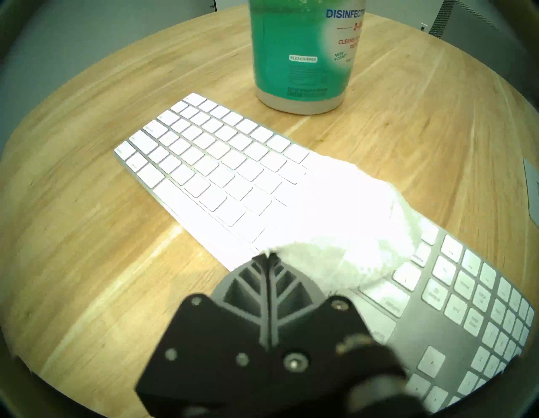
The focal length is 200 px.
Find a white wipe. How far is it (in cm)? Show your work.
Location: (350, 229)
Endpoints: (294, 195), (398, 266)
Size in the image = sqrt((398 - 294)**2 + (266 - 195)**2) = 126 px
Real size ~ 8.2 cm
Depth = focal length * real size / size in the image = 200 * 8.2 / 126 = 13.0 cm
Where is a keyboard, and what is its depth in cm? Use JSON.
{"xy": [455, 321], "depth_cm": 10.0}
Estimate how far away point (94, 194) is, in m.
0.167
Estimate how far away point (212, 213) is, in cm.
14.8
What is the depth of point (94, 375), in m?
0.093
